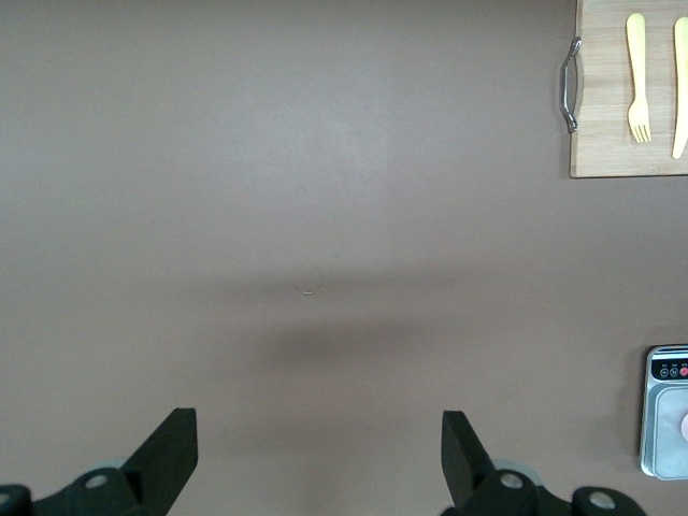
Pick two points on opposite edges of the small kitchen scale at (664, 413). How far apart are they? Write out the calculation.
Physical span ≈ 20.1 cm
Edges: (664, 346), (664, 479)
Span in pixels = 479 − 346 = 133 px
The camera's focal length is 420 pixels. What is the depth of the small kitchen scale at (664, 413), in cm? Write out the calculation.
Depth = focal length × physical span ÷ span in pixels = 420 × 20.1 ÷ 133 = 63.5 cm
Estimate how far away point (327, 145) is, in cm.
55.0
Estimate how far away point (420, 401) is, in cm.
61.3
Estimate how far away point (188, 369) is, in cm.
59.4
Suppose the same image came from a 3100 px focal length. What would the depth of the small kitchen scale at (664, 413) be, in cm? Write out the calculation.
Depth = focal length × physical span ÷ span in pixels = 3100 × 20.1 ÷ 133 = 468.5 cm
